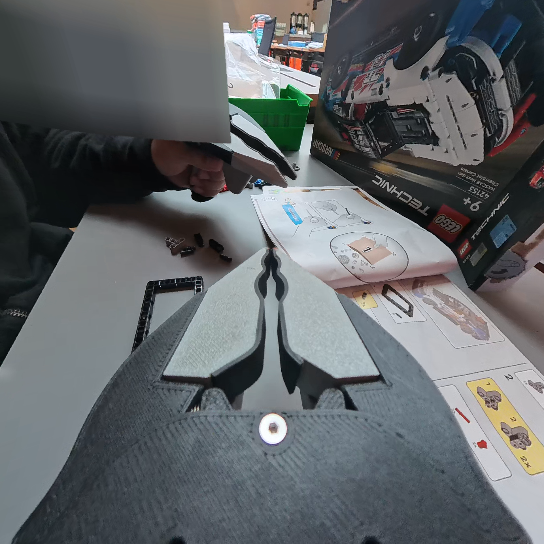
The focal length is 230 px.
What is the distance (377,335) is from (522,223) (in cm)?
24.9

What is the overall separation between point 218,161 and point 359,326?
24.1 cm

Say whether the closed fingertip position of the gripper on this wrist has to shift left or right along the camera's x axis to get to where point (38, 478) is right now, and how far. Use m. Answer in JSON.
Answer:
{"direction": "left", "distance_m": 0.140}

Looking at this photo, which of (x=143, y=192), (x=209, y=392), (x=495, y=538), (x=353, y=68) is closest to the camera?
(x=495, y=538)

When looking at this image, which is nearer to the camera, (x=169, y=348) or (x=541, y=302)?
(x=169, y=348)

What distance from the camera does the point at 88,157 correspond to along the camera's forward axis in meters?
0.313

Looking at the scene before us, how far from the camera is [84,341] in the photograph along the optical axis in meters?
0.199

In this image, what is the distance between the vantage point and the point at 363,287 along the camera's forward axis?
0.252 meters

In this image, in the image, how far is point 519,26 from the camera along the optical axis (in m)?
0.208

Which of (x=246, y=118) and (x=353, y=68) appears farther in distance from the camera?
(x=353, y=68)

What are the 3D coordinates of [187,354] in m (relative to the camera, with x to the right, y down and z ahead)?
(-0.026, 0.025, 0.070)

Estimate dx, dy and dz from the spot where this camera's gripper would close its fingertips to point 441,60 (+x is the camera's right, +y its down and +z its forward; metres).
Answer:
(0.200, -0.235, 0.117)

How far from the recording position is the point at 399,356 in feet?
0.231

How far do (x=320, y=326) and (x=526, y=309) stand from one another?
31.1 centimetres

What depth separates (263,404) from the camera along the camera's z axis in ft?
0.563

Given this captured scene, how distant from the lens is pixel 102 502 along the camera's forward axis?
0.131ft

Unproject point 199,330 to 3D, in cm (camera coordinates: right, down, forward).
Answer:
(-2.5, 2.0, 7.8)

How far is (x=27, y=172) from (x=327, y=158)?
1.631 feet

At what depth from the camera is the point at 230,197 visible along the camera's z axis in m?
0.385

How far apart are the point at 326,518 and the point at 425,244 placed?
29.4 centimetres

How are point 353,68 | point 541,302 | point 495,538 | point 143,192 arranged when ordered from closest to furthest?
point 495,538, point 541,302, point 143,192, point 353,68

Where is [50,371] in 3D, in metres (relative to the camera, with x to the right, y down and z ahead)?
(-0.175, 0.079, 0.180)

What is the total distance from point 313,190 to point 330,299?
14.30 inches

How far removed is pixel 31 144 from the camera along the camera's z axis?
12.07 inches

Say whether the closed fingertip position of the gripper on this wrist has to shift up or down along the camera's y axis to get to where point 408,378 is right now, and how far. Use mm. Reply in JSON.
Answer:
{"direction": "down", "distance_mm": 44}

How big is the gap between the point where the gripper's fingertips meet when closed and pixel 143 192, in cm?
29.5

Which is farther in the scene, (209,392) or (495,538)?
(209,392)
